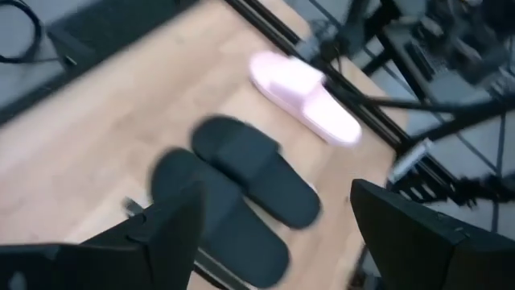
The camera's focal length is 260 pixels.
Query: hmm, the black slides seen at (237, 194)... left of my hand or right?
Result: Left.
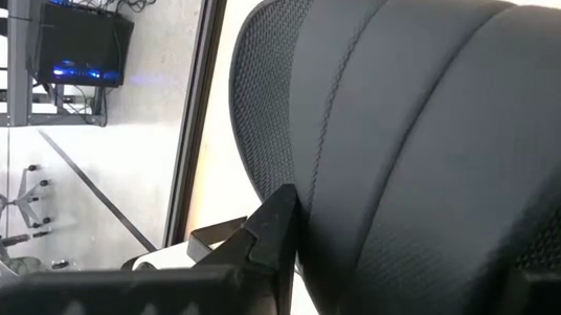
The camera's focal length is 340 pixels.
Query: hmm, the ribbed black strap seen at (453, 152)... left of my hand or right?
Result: Right.
